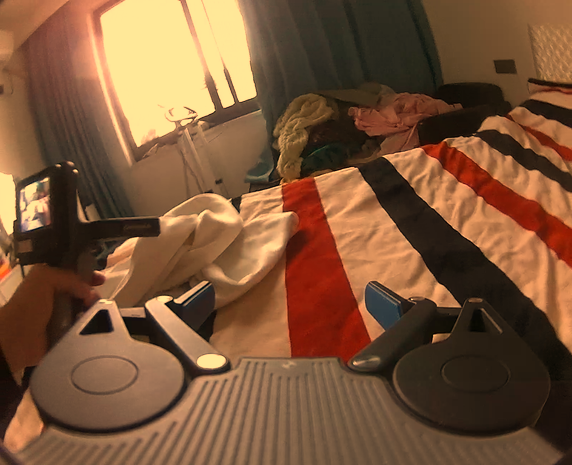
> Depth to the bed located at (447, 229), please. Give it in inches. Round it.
I'd estimate 15 in.
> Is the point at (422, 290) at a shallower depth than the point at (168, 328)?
no
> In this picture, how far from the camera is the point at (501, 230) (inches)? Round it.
Around 13 in.
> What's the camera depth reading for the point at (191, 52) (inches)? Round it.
Close to 62 in.
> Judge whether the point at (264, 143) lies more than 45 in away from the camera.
yes
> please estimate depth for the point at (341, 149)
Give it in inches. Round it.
50 in, roughly.
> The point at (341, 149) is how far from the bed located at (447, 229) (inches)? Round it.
38 in
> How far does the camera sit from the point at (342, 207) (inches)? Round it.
I'd estimate 22 in.
